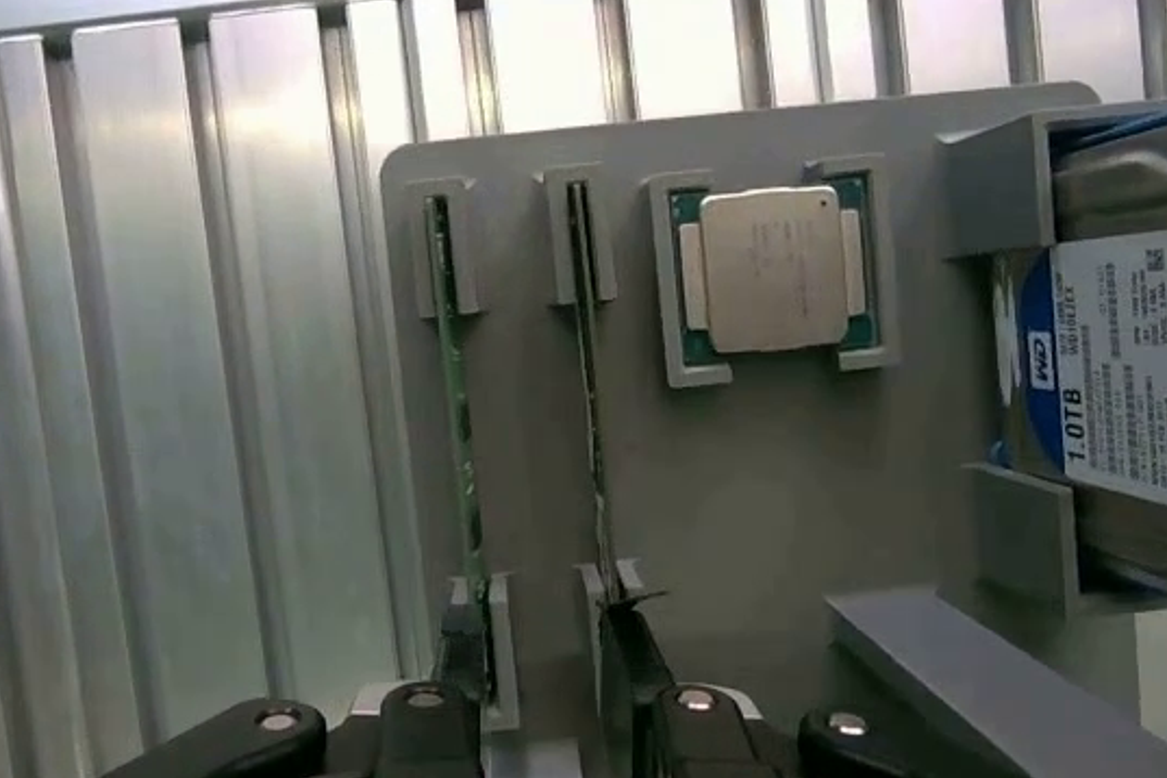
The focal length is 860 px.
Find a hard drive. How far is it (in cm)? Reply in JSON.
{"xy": [1128, 383], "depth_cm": 19.0}
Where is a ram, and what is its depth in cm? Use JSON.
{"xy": [592, 383], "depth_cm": 22.9}
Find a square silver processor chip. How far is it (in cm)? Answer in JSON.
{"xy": [770, 264], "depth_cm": 22.9}
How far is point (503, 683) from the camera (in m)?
0.23
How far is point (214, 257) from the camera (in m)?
0.25
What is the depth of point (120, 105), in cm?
24.5
